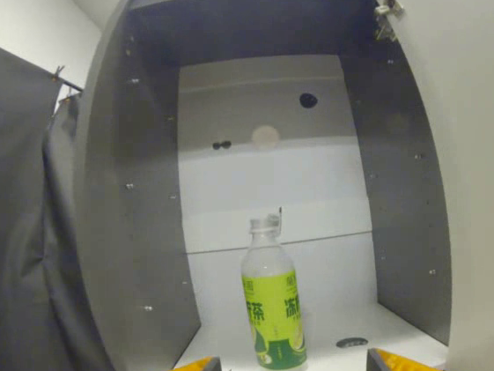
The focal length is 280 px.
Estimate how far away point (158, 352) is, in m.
0.294
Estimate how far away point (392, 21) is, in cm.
27.7
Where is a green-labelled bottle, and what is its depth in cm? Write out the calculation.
Location: (273, 298)
Edges: (244, 298), (298, 288)
Size in pixels = √((298 - 244)² + (298 - 288)²) = 55 px
True size ≈ 6.3 cm
Distance from the camera = focal length × true size / size in pixels = 280 × 6.3 / 55 = 32.1 cm
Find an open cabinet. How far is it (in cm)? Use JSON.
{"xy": [147, 180], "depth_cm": 36.9}
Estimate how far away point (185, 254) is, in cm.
50.2
